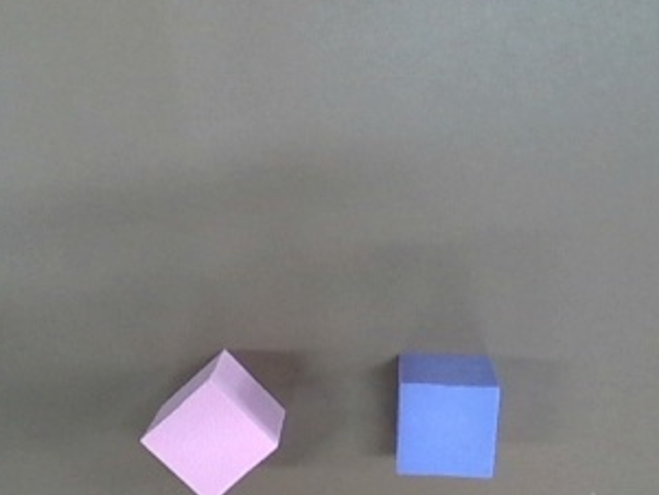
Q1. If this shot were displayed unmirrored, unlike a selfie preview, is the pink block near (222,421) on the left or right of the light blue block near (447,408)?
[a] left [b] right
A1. a

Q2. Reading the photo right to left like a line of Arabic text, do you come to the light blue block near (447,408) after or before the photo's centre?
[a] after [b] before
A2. b

